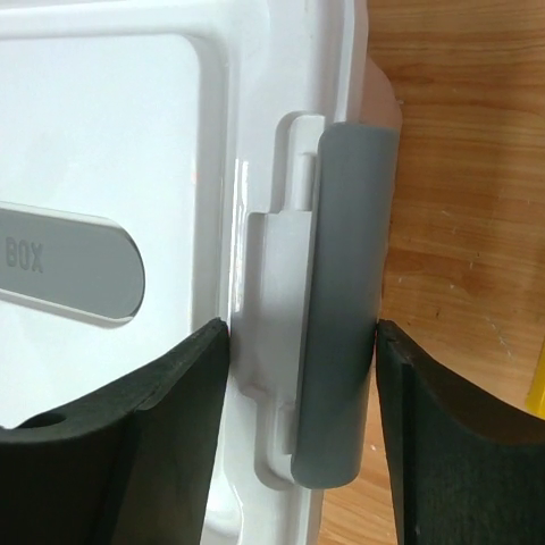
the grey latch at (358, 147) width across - 2 centimetres
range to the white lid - 15 centimetres
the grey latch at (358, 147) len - 10 centimetres
